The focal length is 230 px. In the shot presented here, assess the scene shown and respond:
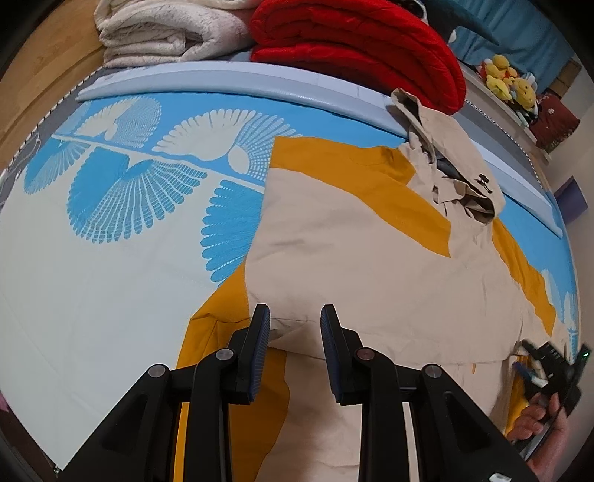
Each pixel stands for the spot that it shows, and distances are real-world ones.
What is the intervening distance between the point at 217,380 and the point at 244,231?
0.207 metres

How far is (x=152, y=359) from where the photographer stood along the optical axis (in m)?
0.184

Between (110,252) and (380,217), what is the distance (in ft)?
1.107

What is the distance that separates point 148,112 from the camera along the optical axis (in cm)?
31.9

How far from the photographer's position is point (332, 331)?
9.7 centimetres

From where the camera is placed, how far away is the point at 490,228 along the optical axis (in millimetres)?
310

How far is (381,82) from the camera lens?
0.418 meters

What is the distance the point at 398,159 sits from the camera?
29.7 centimetres

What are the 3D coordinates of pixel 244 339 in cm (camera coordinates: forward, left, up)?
(9.3, 2.2, -3.8)

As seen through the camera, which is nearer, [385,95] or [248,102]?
[248,102]

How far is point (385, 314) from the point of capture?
0.228m

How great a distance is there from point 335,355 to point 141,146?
399 millimetres

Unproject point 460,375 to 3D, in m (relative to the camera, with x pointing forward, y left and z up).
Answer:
(0.215, -0.223, -0.167)

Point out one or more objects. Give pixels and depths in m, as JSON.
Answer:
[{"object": "jacket", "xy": [371, 267], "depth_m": 0.241}]

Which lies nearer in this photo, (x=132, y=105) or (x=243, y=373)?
(x=243, y=373)

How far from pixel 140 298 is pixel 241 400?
206 mm

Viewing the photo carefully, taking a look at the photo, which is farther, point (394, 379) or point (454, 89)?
point (454, 89)

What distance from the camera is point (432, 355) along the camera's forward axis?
0.221 meters
